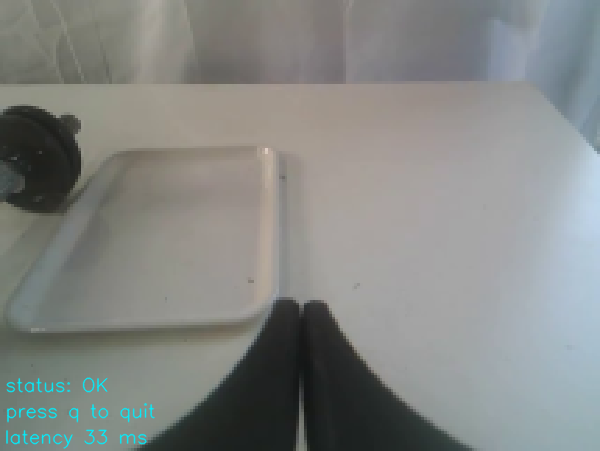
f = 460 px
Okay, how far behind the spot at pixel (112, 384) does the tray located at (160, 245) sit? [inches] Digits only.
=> 4.8
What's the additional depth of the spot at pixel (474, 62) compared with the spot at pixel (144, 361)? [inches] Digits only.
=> 17.6
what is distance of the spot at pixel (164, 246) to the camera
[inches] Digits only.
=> 16.6
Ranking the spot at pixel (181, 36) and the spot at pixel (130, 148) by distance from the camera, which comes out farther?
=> spot at pixel (181, 36)
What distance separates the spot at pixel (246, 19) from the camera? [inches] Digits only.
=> 30.0
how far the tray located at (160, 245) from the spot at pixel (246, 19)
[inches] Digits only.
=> 19.0
